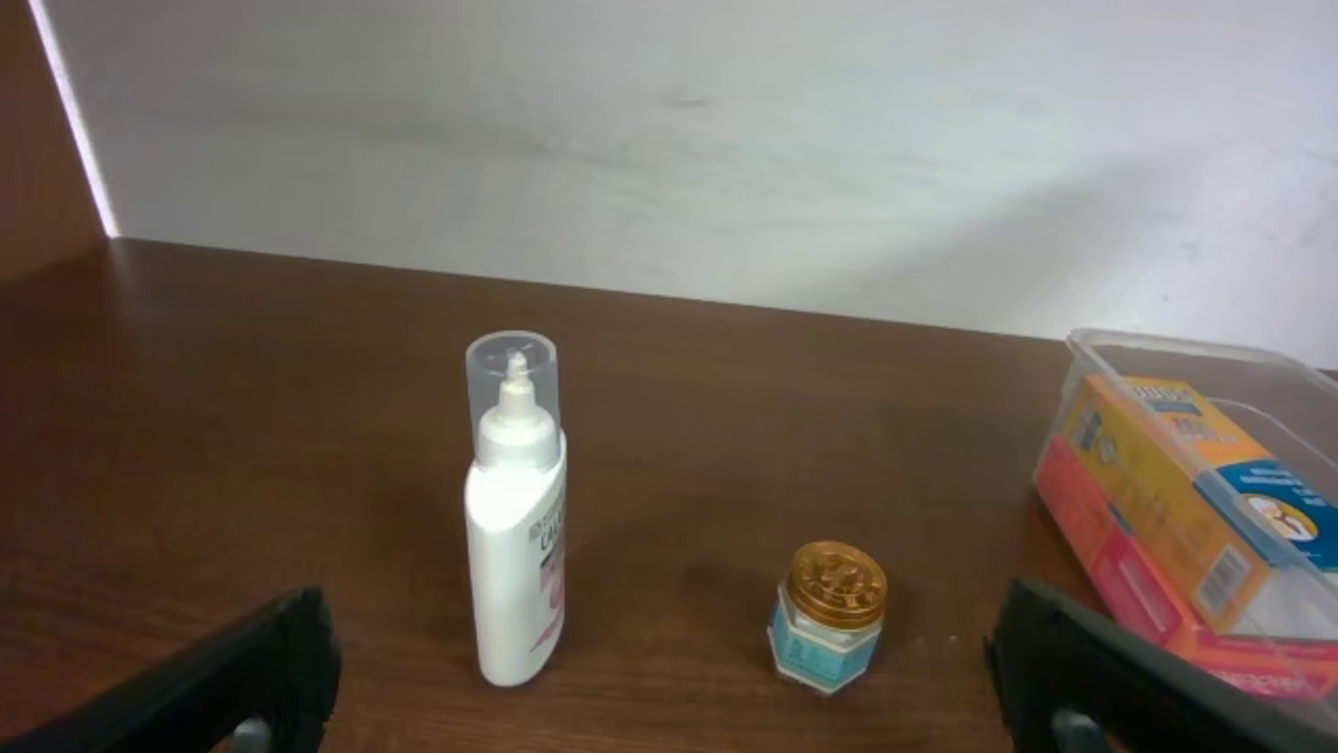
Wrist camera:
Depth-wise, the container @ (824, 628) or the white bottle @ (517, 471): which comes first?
The white bottle, it seems.
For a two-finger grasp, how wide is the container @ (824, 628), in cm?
Approximately 4.1cm.
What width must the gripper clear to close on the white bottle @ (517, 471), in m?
Something like 0.034m.
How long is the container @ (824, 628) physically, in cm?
About 6.0cm.
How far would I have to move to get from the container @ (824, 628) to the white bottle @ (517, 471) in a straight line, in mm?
~134mm
